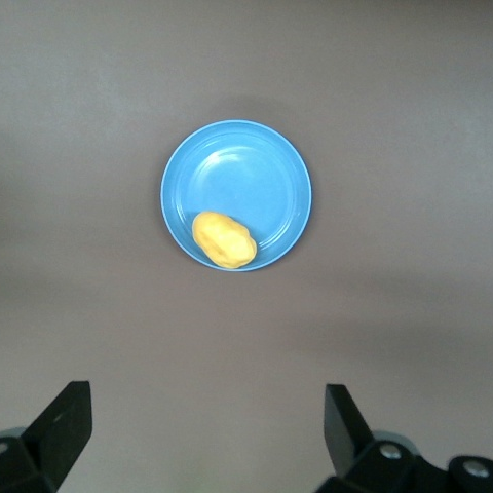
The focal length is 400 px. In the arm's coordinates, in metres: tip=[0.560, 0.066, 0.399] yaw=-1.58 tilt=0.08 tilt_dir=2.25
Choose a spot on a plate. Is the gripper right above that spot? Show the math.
Plate: at (236, 168)
Going straight down, the gripper lands at: (243, 249)
Error right in the image: about -0.010 m
Error up in the image: about 0.102 m
Image right, in the arm's axes = (cos(yaw), sin(yaw)) = (cos(-1.58), sin(-1.58)) = (-0.009, -1.000)
Image up, in the arm's axes = (-sin(yaw), cos(yaw)) = (1.000, -0.009)
Move = error right * image right + error up * image up = -0.010 * (-0.009, -1.000) + 0.102 * (1.000, -0.009) = (0.102, 0.009) m
New position = tip + move = (0.560, 0.066) + (0.102, 0.009) = (0.662, 0.075) m
Distance to move = sqrt(0.102^2 + 0.009^2) = 0.102 m
Lined up (within 0.02 m)? 0.102 >= 0.02, so no
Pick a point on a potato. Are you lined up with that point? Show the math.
Potato: at (227, 241)
Going straight down, the gripper lands at: (243, 249)
Error right in the image: about -0.020 m
Error up in the image: about 0.010 m
Image right, in the arm's axes = (cos(yaw), sin(yaw)) = (cos(-1.58), sin(-1.58)) = (-0.009, -1.000)
Image up, in the arm's axes = (-sin(yaw), cos(yaw)) = (1.000, -0.009)
Move = error right * image right + error up * image up = -0.020 * (-0.009, -1.000) + 0.010 * (1.000, -0.009) = (0.010, 0.020) m
New position = tip + move = (0.560, 0.066) + (0.010, 0.020) = (0.570, 0.086) m
Distance to move = sqrt(0.010^2 + 0.020^2) = 0.022 m
Lined up (within 0.02 m)? 0.022 >= 0.02, so no
